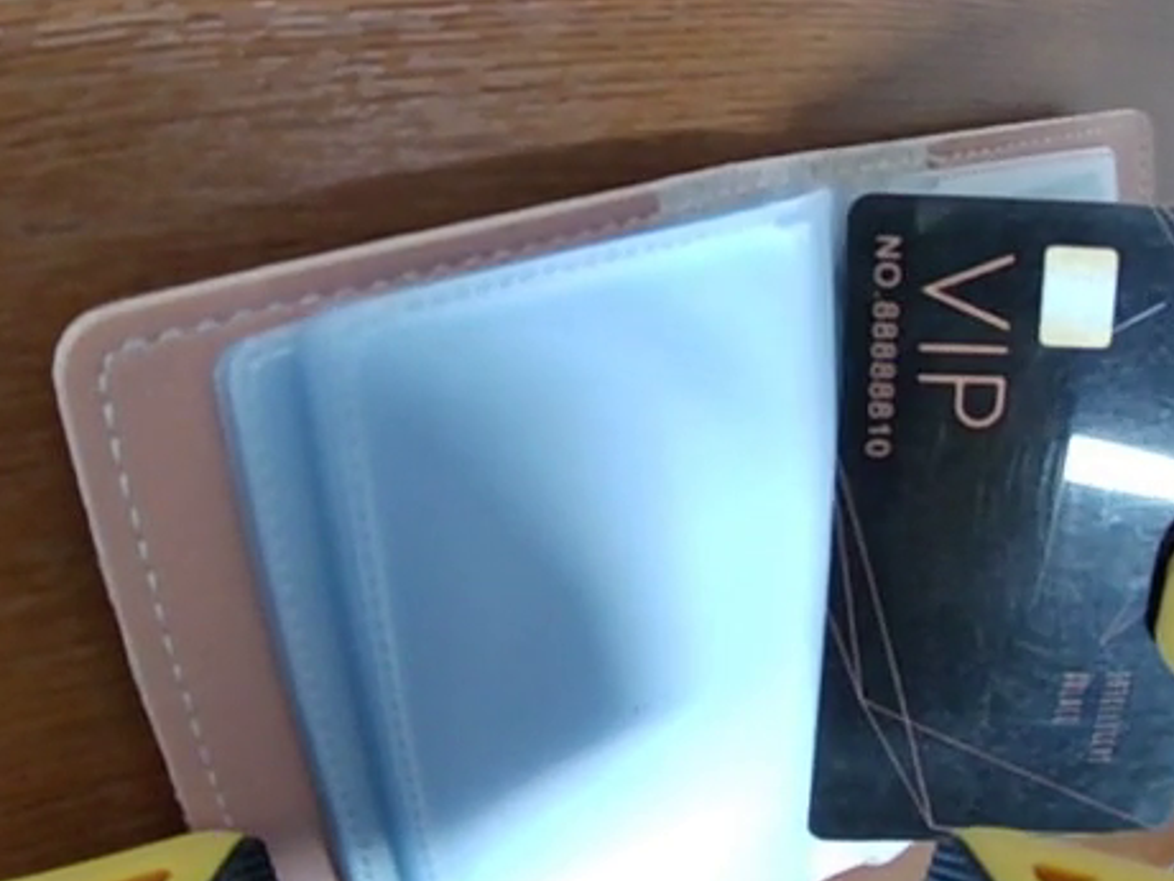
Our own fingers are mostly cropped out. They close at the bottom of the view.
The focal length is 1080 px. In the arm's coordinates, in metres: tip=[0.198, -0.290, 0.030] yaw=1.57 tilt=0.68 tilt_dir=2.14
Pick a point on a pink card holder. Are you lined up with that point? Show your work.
Pink card holder: at (141, 563)
Going straight down, the gripper lands at: (552, 804)
Error right in the picture ~ -0.038 m
Error up in the picture ~ 0.031 m
Picture right, in the arm's axes = (cos(yaw), sin(yaw)) = (cos(1.57), sin(1.57)) = (0.001, 1.000)
Picture up, in the arm's axes = (-sin(yaw), cos(yaw)) = (-1.000, 0.001)
Move = error right * picture right + error up * picture up = -0.038 * (0.001, 1.000) + 0.031 * (-1.000, 0.001) = (-0.031, -0.038) m
Target = tip + move = (0.198, -0.290) + (-0.031, -0.038) = (0.167, -0.328) m
Distance to move = sqrt((-0.031)**2 + (-0.038)**2) = 0.049 m
Lined up (within 0.02 m)? 0.049 >= 0.02, so no
